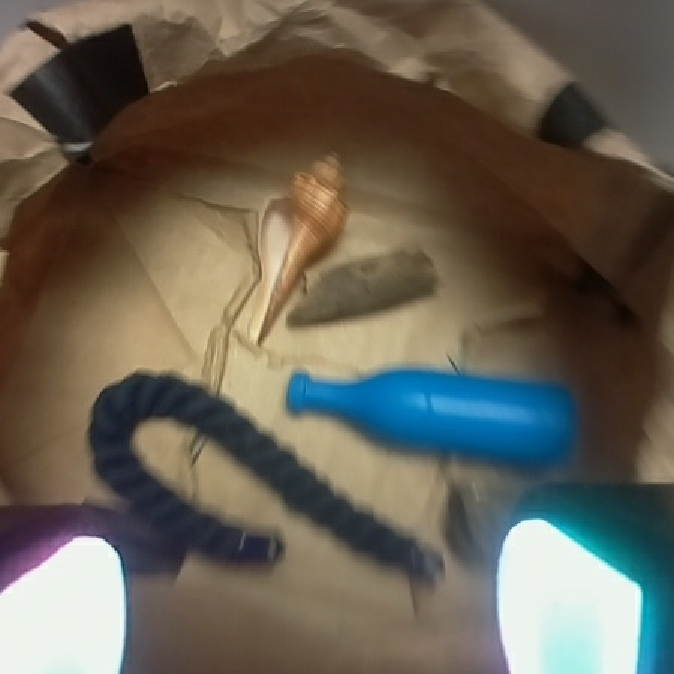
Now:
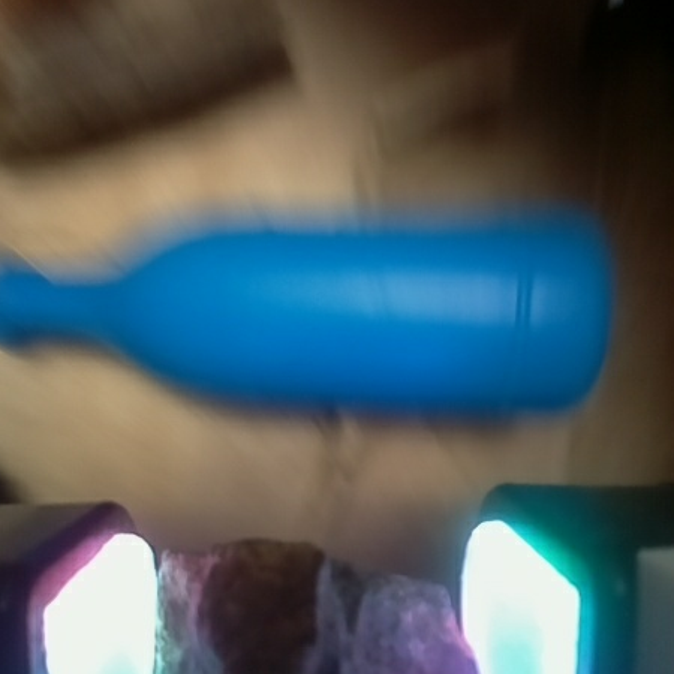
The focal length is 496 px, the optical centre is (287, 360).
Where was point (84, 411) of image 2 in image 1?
[327, 444]
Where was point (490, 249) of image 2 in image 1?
[526, 393]
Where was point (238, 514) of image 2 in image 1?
[396, 500]
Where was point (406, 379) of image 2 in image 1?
[489, 443]
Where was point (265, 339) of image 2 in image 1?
[434, 422]
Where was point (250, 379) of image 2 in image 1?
[425, 437]
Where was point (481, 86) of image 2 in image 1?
[526, 298]
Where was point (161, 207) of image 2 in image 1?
[368, 349]
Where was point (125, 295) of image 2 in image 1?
[373, 398]
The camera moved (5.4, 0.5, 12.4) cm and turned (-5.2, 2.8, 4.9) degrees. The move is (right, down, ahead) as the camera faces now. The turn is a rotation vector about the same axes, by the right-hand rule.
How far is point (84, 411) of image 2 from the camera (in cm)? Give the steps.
In image 1: (327, 444)
Lens distortion: small
Corrected for the turn = (327, 444) rotated by (5.2, -2.8, -4.9) degrees = (307, 396)
Shift in x = 307 - 84 = 223 px
Pixels from centre = 307 - 287 = 20 px
Depth = (focal length · move right - pixels from centre · move ahead) / shift = (496 · 5.4 - 20 · 12.4) / 223 = (2678.4 - 248) / 223 = 2430.4 / 223 = 10.9 cm
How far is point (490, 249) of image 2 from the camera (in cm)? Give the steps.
In image 1: (526, 393)
Lens distortion: small
Corrected for the turn = (526, 393) rotated by (5.2, -2.8, -4.9) degrees = (497, 329)
Shift in y = 329 - 249 = 80 px
Pixels from centre = 329 - 360 = -31 px
Depth = (focal length · move down - pixels from centre · move ahead) / shift = (496 · 0.5 - (-31) · 12.4) / 80 = (248 - (-384.4)) / 80 = 632.4 / 80 = 7.9 cm
